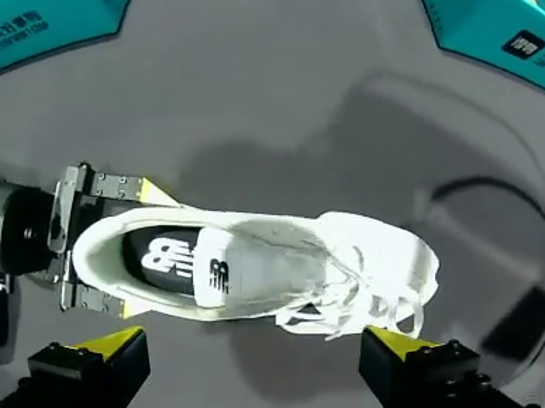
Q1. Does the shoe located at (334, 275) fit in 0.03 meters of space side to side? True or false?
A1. False.

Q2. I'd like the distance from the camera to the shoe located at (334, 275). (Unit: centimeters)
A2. 20

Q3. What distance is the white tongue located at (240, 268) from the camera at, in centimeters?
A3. 19

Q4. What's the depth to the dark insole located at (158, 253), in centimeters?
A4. 24

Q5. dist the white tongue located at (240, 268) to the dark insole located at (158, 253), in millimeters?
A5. 90

